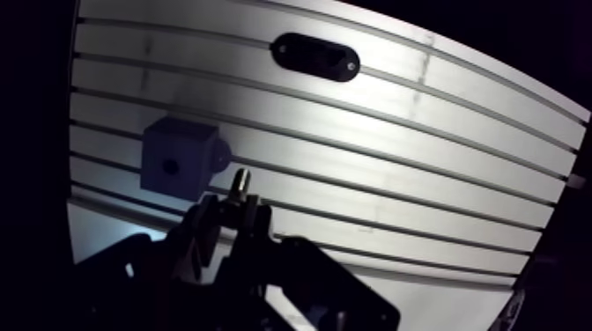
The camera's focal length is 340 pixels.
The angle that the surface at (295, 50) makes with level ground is 5 deg.
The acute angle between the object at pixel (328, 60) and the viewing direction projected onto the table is 78 deg.
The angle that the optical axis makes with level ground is 70 deg.
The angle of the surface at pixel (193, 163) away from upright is 89 deg.
